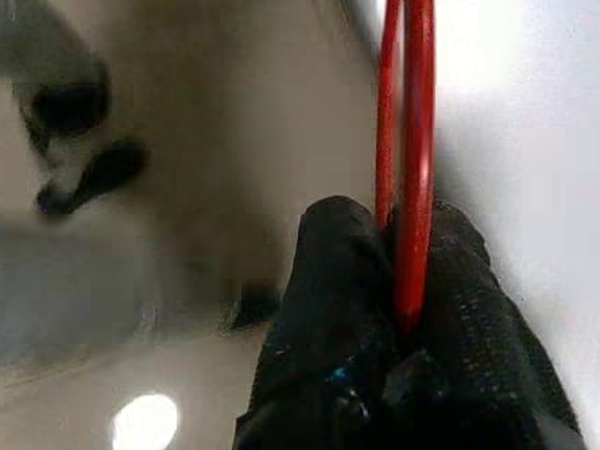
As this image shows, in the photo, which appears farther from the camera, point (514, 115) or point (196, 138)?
point (196, 138)

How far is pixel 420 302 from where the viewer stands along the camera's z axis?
0.065 meters

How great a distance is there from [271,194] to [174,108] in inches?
8.79

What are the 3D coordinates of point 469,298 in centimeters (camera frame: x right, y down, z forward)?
(2.0, 0.9, 6.4)

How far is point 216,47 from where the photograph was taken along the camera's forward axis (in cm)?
98.5

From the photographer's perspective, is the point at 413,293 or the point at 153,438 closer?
the point at 413,293

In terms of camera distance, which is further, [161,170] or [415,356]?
[161,170]

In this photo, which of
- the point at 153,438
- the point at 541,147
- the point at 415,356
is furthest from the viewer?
the point at 153,438

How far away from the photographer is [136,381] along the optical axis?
0.896 meters

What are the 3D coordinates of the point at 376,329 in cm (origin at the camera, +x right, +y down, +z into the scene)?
(0.9, 1.2, 6.2)

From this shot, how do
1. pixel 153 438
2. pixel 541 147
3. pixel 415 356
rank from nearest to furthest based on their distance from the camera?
1. pixel 415 356
2. pixel 541 147
3. pixel 153 438

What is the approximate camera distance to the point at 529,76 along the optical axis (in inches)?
9.49

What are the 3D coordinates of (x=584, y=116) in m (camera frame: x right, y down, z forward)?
(0.130, -0.049, 0.240)

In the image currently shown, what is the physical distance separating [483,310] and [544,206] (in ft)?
0.608

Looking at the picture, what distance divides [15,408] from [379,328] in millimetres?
980

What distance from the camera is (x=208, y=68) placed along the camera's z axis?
975 millimetres

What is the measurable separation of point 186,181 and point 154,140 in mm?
89

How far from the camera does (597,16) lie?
0.255m

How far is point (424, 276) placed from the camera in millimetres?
66

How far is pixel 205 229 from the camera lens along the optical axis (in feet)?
3.006

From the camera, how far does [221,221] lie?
92.1 centimetres

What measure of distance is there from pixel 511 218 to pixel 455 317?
177mm

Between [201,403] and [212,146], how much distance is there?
1.356ft
